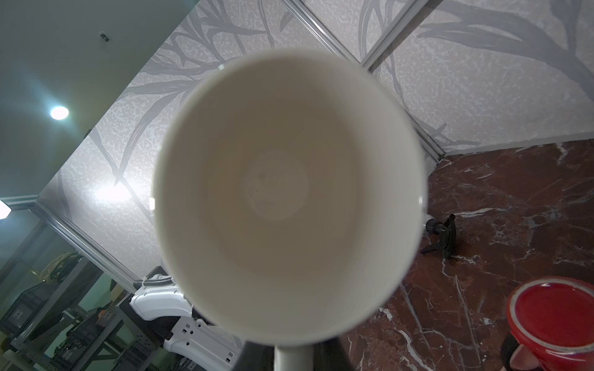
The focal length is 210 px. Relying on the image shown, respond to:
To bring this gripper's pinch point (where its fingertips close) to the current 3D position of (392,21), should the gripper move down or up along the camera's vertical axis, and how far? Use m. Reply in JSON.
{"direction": "up", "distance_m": 0.405}

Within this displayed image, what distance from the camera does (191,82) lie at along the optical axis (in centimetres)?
70.7

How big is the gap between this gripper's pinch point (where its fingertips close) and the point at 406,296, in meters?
0.479

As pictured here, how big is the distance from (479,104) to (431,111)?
0.132 metres

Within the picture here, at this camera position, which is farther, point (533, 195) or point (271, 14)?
point (271, 14)

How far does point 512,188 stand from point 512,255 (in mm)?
157

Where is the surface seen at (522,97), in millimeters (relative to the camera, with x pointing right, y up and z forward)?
(490, 176, 439)

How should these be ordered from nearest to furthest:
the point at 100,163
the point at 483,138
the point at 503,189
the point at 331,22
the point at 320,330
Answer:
the point at 320,330 → the point at 503,189 → the point at 483,138 → the point at 331,22 → the point at 100,163

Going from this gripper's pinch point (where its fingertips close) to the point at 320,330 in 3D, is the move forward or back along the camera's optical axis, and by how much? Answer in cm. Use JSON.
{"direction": "back", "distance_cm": 3.4}

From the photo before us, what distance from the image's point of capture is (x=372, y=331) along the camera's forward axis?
468mm

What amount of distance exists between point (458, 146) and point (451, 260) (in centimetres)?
41.3

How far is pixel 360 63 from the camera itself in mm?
654

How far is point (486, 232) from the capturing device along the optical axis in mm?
410

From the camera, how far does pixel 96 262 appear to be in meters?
0.690

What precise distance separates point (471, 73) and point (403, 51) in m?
0.167

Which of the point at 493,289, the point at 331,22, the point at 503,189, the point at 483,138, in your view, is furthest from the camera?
the point at 331,22

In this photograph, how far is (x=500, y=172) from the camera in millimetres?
477

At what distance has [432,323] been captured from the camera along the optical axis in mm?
379

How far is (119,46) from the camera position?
1608mm

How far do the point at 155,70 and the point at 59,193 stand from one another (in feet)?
1.651

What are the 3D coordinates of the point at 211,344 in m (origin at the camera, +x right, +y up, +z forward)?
(-0.158, -0.299, 0.424)

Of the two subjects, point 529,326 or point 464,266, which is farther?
point 464,266

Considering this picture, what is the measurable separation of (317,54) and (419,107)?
749 millimetres

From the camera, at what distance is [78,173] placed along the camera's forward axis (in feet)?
2.292

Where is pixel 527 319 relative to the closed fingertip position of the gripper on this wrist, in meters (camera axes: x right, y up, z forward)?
(0.252, -0.080, 0.125)

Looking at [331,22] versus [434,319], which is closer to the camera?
[434,319]

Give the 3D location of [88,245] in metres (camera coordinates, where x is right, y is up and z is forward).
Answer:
(-0.669, -0.182, 0.695)
